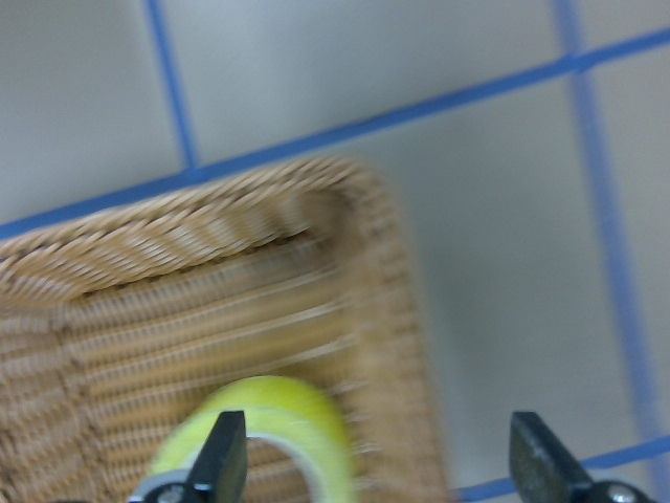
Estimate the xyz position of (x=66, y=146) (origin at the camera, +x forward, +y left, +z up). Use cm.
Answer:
(33.9, 19.1, 7.3)

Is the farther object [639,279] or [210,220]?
[639,279]

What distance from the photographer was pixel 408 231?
13.35 inches

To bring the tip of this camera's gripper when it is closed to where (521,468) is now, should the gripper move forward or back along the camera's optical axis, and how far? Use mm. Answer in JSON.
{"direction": "back", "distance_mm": 23}

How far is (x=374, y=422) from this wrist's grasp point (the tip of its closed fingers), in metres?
0.172

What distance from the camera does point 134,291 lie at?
33.4cm

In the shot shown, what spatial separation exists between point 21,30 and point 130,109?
95 millimetres

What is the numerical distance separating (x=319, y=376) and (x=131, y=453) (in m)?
0.143

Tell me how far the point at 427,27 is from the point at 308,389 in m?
0.255

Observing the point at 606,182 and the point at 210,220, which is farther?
the point at 606,182

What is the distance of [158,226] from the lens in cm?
24.9

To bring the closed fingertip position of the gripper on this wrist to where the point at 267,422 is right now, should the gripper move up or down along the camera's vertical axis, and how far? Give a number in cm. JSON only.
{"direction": "down", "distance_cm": 4.1}

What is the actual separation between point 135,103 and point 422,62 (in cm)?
19.9

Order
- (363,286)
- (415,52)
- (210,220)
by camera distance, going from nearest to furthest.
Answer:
(210,220) < (363,286) < (415,52)

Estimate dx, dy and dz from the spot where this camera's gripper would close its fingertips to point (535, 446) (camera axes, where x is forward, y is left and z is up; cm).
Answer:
(-3.2, -4.0, 0.6)

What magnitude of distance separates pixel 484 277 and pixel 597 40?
0.174 metres

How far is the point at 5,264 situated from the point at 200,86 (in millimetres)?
165

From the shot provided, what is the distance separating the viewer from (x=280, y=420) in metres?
0.281

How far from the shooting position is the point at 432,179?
334mm

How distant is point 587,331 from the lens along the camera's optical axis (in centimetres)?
33.4

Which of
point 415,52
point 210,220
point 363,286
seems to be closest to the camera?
point 210,220

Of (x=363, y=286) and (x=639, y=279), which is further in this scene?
(x=639, y=279)

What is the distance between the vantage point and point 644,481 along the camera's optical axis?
0.337 metres

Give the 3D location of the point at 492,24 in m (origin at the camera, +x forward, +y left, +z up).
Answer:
(0.323, -0.102, 0.151)

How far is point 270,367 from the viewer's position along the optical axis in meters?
0.334

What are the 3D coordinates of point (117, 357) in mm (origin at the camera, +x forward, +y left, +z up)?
(336, 154, -74)

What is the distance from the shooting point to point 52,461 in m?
0.303
